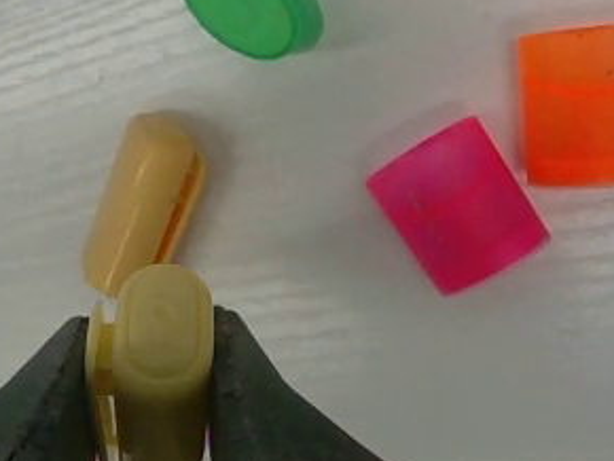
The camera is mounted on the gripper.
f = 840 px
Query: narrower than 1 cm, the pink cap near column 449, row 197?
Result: nope
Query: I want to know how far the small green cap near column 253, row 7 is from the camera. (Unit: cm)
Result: 15.7
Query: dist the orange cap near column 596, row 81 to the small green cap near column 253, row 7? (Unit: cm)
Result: 6.8
